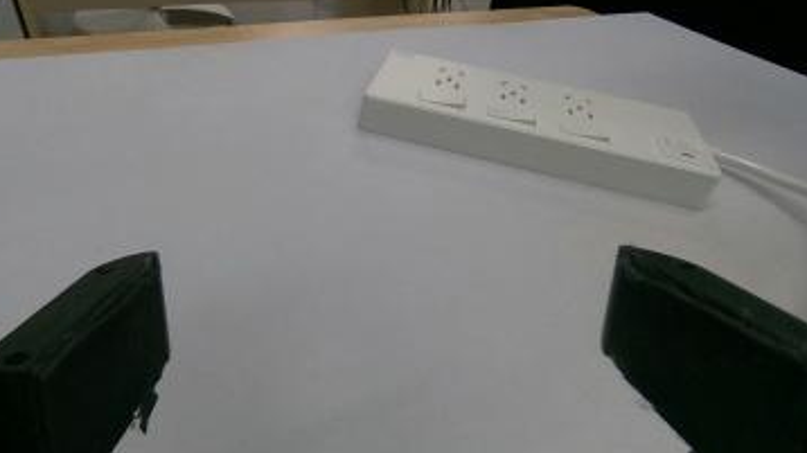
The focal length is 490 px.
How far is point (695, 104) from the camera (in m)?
0.406
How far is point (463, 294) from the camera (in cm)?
22.1
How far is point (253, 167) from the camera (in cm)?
28.1
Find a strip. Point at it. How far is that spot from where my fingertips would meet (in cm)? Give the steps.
Where the fingertips would meet: pixel (375, 273), depth ~ 11.4 cm
Strip: pixel (535, 125), depth ~ 29.9 cm
Forward = object depth - fingertip depth = 29.9 - 11.4 = 18.5 cm
Right of the fingertips ~ 11.4 cm
Down from the fingertips ~ -7.9 cm
Total distance = sqrt(forward**2 + right**2 + down**2) = sqrt(18.5**2 + 11.4**2 + (-7.9)**2) = 23.1 cm
